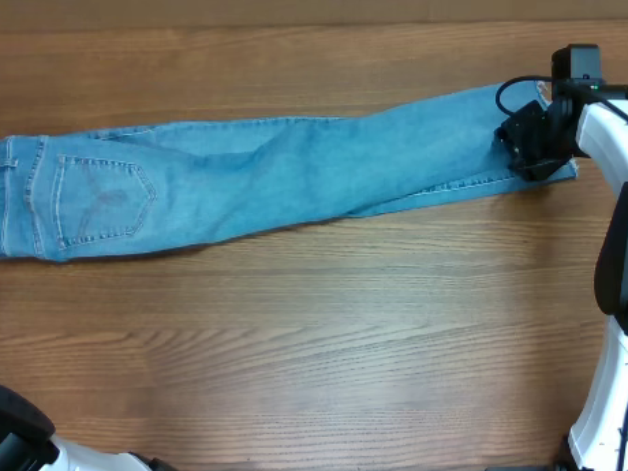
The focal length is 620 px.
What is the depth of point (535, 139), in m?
0.852
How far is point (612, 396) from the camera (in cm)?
62.1
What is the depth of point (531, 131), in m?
0.862
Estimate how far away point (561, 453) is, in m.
0.727
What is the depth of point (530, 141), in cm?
86.5
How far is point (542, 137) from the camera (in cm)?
83.7
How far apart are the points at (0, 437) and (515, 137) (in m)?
0.720
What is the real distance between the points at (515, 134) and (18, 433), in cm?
71.1
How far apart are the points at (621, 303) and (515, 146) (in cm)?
38.3
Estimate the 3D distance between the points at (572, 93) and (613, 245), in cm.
23.7
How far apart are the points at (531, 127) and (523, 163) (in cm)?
5.5
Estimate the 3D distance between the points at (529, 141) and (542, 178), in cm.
6.1
